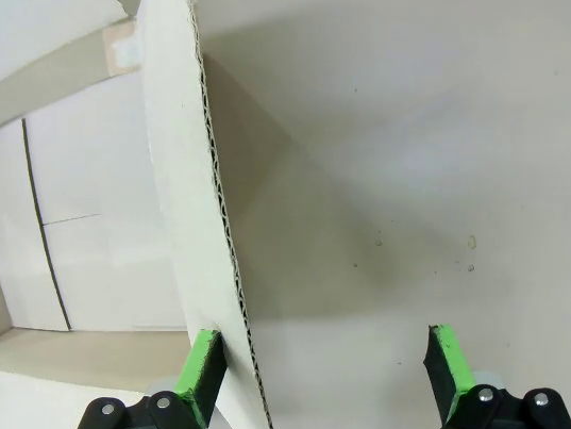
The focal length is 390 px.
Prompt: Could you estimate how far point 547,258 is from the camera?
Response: 273 mm

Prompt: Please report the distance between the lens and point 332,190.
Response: 302 mm

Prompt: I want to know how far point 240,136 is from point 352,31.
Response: 125 mm

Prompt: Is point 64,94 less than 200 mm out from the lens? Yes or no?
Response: no

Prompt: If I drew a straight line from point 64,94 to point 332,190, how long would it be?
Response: 278 mm

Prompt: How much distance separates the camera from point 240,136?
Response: 310 mm

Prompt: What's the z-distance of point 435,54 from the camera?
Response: 269 mm

